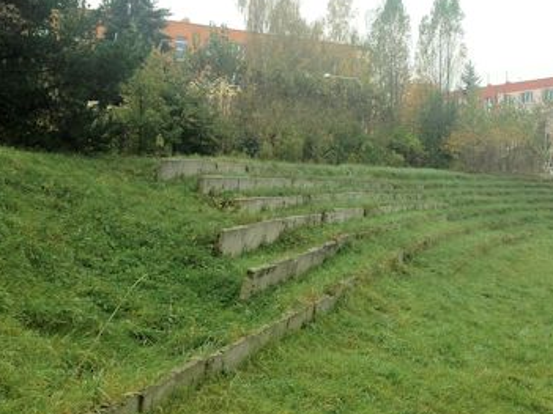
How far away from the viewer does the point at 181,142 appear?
13605 millimetres

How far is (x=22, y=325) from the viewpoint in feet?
15.5

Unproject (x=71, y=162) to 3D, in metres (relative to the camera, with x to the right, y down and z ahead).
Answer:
(-2.54, -0.54, 8.88)

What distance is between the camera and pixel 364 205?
1318 centimetres

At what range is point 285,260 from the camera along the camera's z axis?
7.37 m

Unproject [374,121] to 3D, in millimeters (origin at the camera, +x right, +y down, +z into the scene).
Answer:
(3954, -3435, 27638)

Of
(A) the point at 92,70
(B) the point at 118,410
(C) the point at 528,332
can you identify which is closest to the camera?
(B) the point at 118,410

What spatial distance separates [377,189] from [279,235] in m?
7.47

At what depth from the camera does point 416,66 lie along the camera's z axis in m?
41.5

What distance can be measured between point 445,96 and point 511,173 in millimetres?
6643

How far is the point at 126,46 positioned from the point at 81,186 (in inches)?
126

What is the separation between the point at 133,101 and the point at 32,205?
5.79 meters

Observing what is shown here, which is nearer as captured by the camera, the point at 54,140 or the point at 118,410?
the point at 118,410

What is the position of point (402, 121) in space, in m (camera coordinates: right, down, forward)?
(5.36, -3.62, 28.97)

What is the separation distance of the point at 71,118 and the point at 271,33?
26610mm

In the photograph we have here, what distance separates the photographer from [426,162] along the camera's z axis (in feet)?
88.4

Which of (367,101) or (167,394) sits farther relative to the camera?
(367,101)

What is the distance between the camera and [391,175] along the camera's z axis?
18.9 m

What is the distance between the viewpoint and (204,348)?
16.2ft

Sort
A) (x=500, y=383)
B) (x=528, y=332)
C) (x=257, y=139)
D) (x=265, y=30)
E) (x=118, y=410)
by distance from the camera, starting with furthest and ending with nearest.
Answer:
(x=265, y=30) > (x=257, y=139) > (x=528, y=332) > (x=500, y=383) > (x=118, y=410)

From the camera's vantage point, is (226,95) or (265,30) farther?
(265,30)

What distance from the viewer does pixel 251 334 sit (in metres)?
5.26

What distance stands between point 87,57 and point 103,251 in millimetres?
4355
